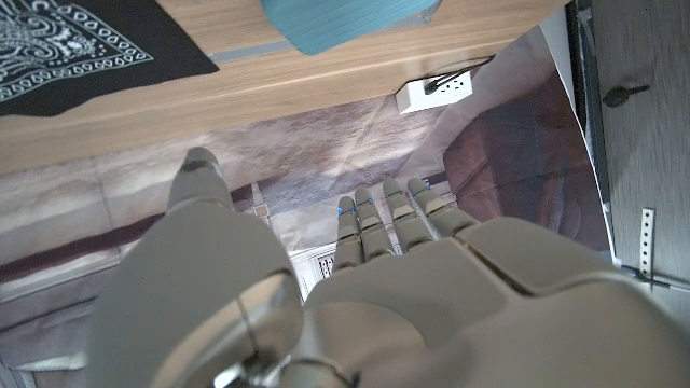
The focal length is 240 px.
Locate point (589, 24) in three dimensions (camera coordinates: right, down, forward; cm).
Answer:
(121.1, -78.5, 116.4)

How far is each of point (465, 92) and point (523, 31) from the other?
0.131 m

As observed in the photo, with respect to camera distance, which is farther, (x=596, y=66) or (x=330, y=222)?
(x=596, y=66)

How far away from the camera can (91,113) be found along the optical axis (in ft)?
1.059

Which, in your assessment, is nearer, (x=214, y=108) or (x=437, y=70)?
(x=214, y=108)

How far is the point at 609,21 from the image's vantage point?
1087 mm

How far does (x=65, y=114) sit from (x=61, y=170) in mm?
289

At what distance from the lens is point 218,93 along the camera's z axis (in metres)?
0.349

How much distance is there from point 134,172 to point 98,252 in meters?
0.170

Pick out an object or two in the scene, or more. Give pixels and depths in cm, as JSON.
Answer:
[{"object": "box", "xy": [345, 22], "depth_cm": 16.6}]

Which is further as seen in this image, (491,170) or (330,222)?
(491,170)

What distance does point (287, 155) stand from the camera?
1.716 ft

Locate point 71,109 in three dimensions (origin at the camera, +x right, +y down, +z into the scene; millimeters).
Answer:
(-335, -104, 300)

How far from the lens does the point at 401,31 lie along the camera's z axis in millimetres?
299

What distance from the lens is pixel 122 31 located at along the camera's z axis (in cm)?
19.6

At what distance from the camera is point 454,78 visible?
43.8 centimetres

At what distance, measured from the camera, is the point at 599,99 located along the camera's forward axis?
3.946ft

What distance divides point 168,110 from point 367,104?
0.379 metres
